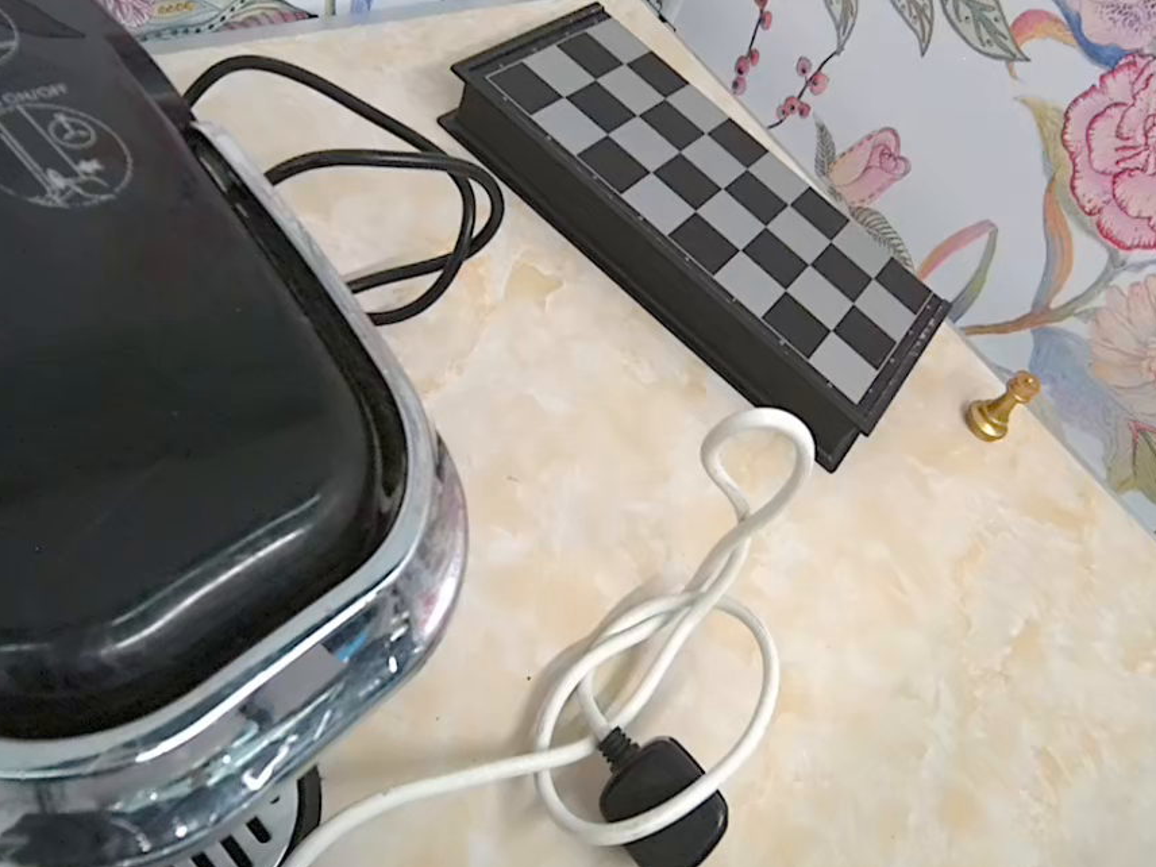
<question>From which side should air be blown at the chessboard at pixel (769, 280) to move it away from the photo's middle, right or left?</question>
<answer>Left.</answer>
<question>With col = 1 - int(2 * x / width), which index would the chessboard at pixel (769, 280) get, column 0 or column 1?</question>
<answer>Column 0.</answer>
